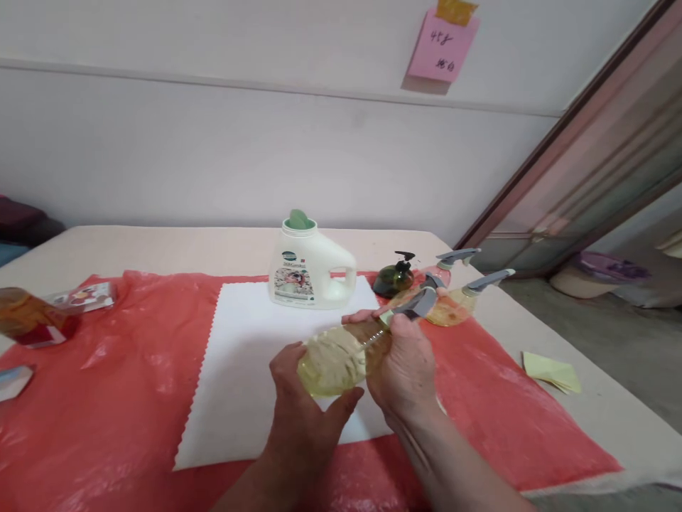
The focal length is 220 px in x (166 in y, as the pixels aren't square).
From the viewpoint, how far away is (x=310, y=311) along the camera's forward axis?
498 millimetres

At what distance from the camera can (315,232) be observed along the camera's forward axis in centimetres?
37.1

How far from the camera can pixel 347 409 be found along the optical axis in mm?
227

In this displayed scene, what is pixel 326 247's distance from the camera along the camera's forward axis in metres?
0.388

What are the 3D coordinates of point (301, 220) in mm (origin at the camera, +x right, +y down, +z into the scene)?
(-65, -77, 355)

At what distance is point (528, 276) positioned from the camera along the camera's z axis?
162.2 centimetres

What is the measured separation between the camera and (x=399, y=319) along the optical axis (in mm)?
228

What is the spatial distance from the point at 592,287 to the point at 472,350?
1466 millimetres

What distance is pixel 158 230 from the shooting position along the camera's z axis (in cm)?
57.2

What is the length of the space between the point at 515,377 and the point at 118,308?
0.776m

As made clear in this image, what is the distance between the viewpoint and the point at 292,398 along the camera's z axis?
209mm

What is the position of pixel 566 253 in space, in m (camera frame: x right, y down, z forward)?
(1.281, -0.019, 1.505)

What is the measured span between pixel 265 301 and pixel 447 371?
15.47 inches

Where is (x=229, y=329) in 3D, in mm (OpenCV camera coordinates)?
(-220, 195, 416)

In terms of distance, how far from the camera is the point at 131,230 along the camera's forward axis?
560mm

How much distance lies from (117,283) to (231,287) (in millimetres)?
254

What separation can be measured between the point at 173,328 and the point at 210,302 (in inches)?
3.69

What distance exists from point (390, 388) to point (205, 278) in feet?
1.613
